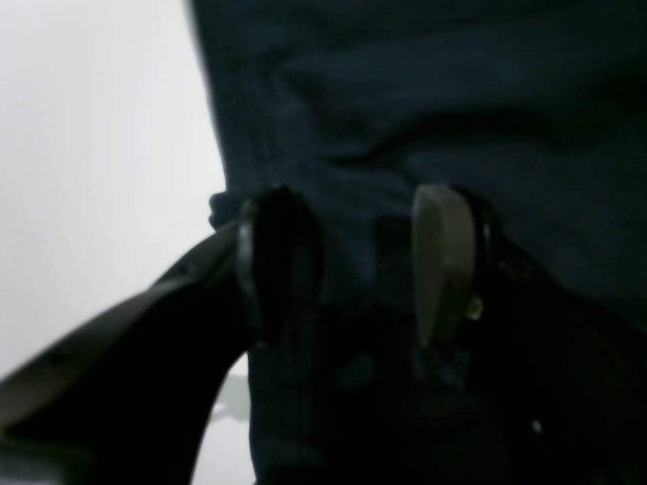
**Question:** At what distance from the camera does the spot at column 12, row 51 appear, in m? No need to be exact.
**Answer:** It's roughly 0.18 m from the lens.

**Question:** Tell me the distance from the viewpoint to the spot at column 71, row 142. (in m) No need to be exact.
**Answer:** The spot at column 71, row 142 sits about 0.18 m away.

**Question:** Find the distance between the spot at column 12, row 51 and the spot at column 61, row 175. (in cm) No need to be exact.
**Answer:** My estimate is 6 cm.

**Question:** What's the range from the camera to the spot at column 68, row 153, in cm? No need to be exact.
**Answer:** About 18 cm.

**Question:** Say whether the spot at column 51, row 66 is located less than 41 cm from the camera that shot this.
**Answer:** Yes.

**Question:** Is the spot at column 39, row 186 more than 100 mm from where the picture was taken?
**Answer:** Yes.

